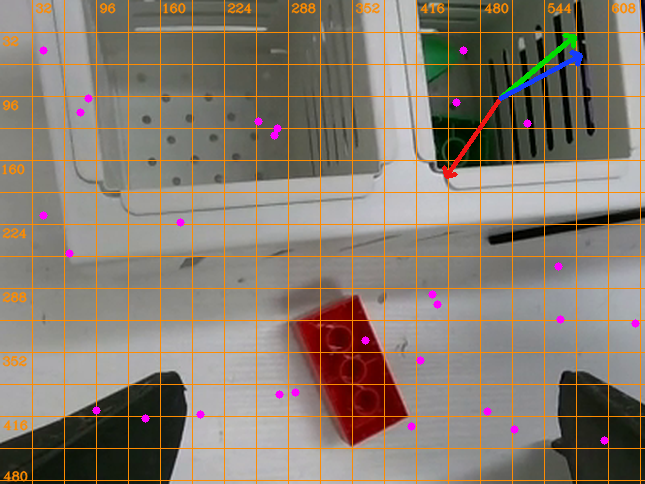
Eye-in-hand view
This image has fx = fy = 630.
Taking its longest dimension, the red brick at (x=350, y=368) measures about 64 millimetres.
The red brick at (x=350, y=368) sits 298 millimetres from the camera.
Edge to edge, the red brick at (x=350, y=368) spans 34 millimetres.
